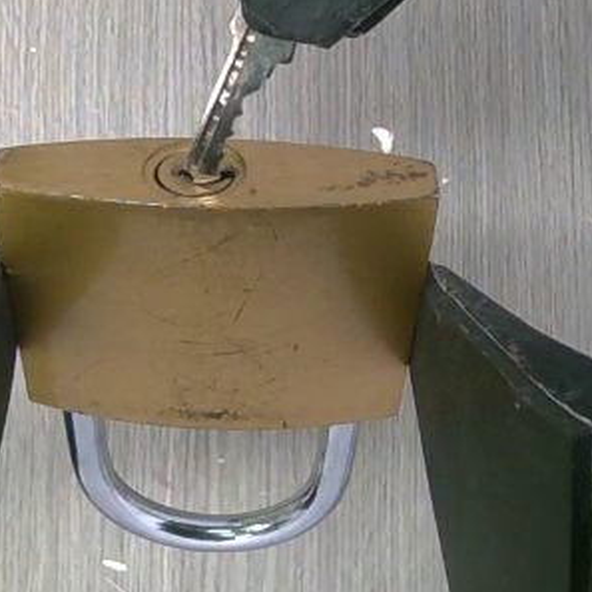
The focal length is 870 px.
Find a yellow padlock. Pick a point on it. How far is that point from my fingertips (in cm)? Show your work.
Where the fingertips would meet: pixel (214, 281), depth: about 14.9 cm
Yellow padlock: pixel (212, 299), depth: about 13.1 cm
Ahead = object depth - fingertip depth = 13.1 - 14.9 = -1.8 cm
Right of the fingertips: about 0.0 cm
Down from the fingertips: about 0.1 cm
Total distance = sqrt(ahead^2 + right^2 + down^2) = sqrt((-1.8)^2 + 0.0^2 + 0.1^2) = 1.8 cm
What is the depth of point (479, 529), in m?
0.11
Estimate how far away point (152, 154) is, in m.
0.13
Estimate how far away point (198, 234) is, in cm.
12.4
